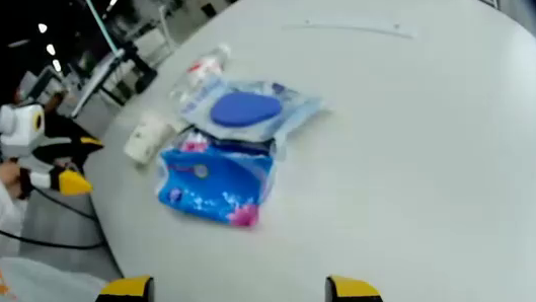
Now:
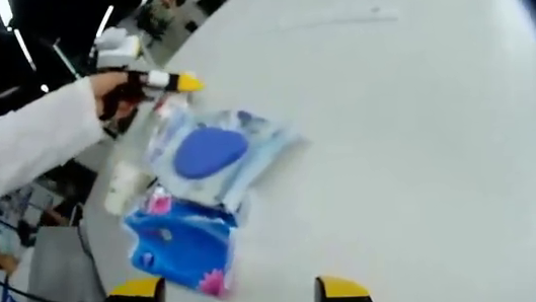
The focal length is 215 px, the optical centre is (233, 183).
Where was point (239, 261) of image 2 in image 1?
[270, 201]
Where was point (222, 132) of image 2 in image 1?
[257, 96]
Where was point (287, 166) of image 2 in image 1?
[314, 128]
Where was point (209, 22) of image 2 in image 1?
[236, 6]
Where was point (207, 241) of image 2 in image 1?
[243, 177]
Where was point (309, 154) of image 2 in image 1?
[333, 121]
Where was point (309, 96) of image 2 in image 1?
[334, 81]
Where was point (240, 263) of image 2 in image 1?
[271, 200]
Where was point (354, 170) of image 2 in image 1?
[368, 137]
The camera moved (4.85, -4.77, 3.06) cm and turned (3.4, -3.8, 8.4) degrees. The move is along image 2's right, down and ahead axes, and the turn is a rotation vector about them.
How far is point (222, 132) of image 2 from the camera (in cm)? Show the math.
Match in image 1: (257, 96)
Lens distortion: too large to triangulate
Depth by eye ≈ 24.9 cm
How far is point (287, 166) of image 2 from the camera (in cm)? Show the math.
Match in image 1: (314, 128)
Lens distortion: too large to triangulate
Depth by eye ≈ 19.2 cm
